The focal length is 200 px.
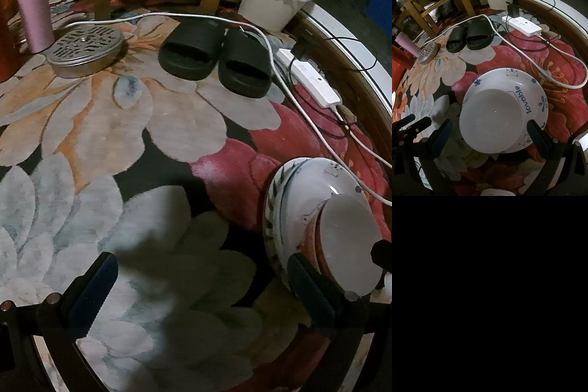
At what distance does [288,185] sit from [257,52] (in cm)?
26.4

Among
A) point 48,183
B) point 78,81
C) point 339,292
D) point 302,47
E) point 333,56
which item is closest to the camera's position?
point 339,292

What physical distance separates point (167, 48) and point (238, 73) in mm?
128

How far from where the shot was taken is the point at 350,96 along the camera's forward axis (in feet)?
1.350

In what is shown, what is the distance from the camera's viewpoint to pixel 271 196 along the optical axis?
0.215m

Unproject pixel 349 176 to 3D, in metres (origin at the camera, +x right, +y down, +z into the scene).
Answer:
(0.225, -0.029, 0.236)

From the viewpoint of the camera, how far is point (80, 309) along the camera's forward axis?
67 mm

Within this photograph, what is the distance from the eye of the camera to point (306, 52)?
0.338 metres

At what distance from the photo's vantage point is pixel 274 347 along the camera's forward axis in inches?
7.21

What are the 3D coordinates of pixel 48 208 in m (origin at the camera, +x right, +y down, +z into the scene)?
(-0.168, 0.013, 0.187)

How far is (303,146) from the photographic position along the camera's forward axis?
0.991 feet

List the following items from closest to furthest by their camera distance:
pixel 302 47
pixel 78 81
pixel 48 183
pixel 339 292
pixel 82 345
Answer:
1. pixel 339 292
2. pixel 82 345
3. pixel 48 183
4. pixel 78 81
5. pixel 302 47

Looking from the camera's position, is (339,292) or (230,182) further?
(230,182)

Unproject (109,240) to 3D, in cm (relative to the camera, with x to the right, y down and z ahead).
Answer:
(-9.0, 4.6, 19.6)

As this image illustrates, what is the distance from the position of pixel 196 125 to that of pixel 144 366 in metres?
0.303

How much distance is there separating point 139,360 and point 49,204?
197 mm

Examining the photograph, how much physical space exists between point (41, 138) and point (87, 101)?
84mm

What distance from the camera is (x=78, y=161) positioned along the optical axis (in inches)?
8.33

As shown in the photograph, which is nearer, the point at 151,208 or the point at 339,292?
the point at 339,292

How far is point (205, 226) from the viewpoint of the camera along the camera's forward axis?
8.82 inches

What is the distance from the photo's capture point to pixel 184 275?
7.98 inches

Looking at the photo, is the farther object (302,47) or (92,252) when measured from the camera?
(302,47)

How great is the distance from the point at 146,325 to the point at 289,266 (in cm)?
15.9
